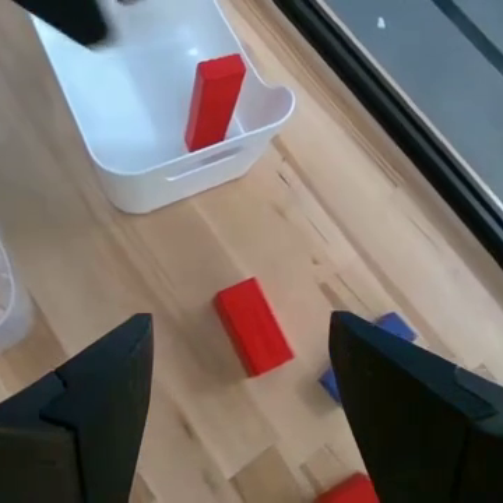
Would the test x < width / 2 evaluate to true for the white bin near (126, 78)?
yes
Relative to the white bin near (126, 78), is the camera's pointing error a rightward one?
yes
